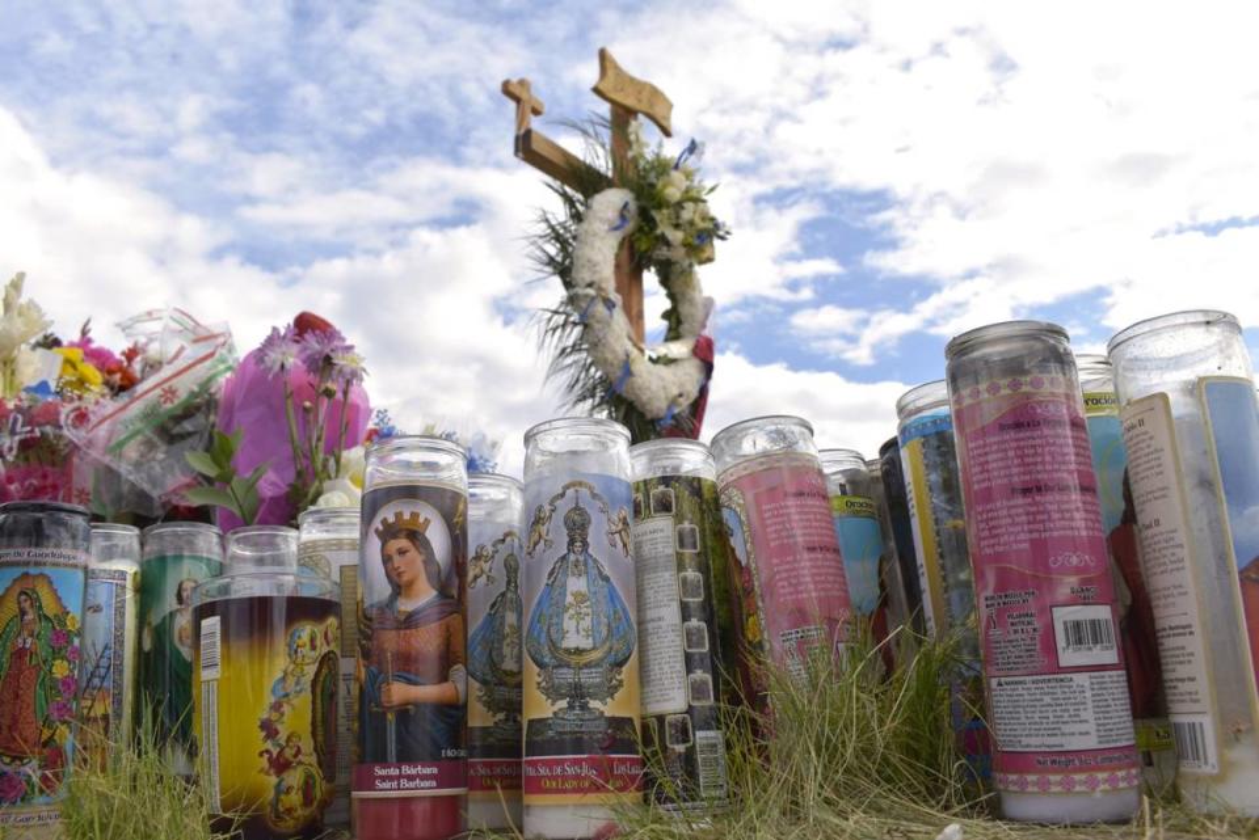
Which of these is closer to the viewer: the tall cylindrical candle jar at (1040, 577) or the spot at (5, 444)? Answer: tall cylindrical candle jar at (1040, 577)
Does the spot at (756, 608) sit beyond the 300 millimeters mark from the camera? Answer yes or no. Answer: Yes
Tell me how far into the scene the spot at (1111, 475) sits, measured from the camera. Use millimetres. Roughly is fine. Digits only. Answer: 676
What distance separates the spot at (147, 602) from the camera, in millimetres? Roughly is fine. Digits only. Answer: 753
